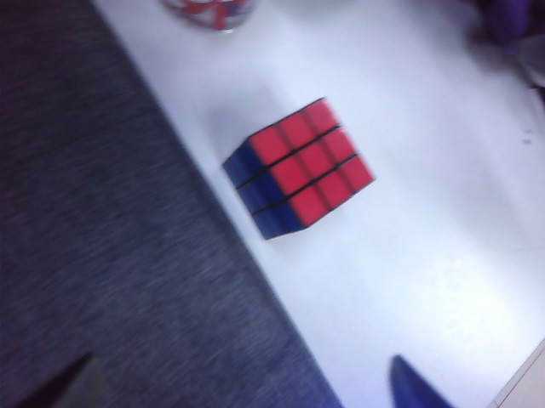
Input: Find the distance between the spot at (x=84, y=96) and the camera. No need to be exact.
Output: 20 centimeters
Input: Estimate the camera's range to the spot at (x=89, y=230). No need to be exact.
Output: 19 centimeters
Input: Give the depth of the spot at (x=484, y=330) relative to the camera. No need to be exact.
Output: 31 centimeters
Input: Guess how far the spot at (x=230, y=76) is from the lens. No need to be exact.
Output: 26 centimeters
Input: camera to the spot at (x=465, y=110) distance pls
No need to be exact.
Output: 35 centimeters
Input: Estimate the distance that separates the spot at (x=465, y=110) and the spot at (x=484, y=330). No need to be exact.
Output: 19 centimeters
